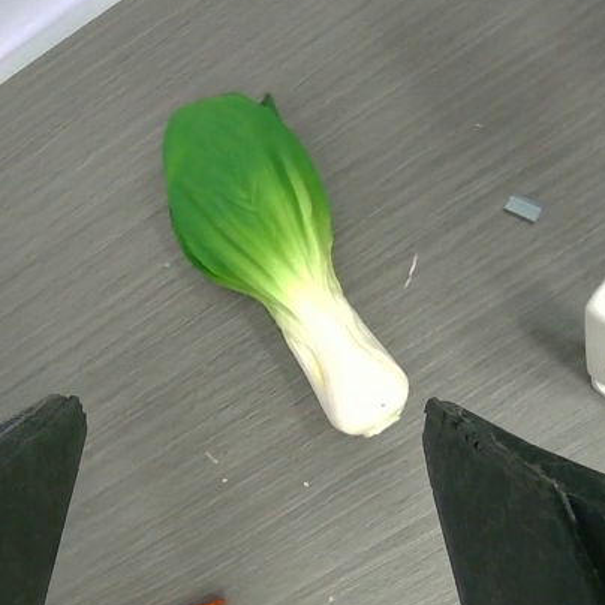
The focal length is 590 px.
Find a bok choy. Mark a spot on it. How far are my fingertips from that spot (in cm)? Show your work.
Where the fingertips would meet: pixel (251, 412), depth ≈ 14.9 cm
Bok choy: pixel (252, 220), depth ≈ 35.9 cm
Forward = object depth − fingertip depth = 35.9 − 14.9 = 21.0 cm
Right of the fingertips ≈ -0.4 cm
Down from the fingertips ≈ -9.1 cm
Total distance = √(forward² + right² + down²) = √(21.0² + (-0.4)² + (-9.1)²) = 22.9 cm
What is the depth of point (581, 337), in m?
0.37
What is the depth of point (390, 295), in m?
0.40
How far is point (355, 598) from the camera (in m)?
0.37
